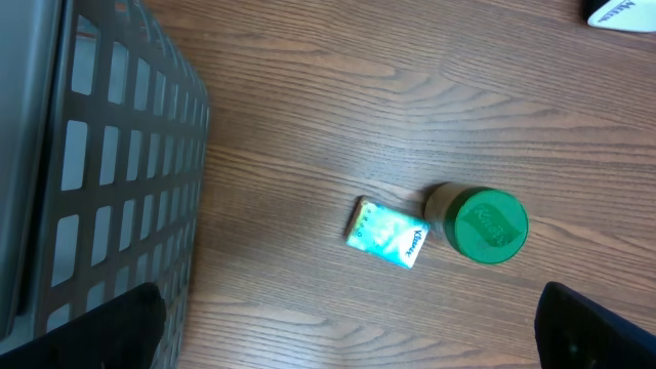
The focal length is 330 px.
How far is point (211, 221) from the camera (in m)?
0.361
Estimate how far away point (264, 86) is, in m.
0.352
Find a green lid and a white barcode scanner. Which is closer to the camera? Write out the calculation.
Green lid: pixel (486, 223), depth ≈ 28.2 cm
White barcode scanner: pixel (616, 14), depth ≈ 33.1 cm
Comparison: 28.2 < 33.1
Closer to the camera: green lid
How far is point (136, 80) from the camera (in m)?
0.160
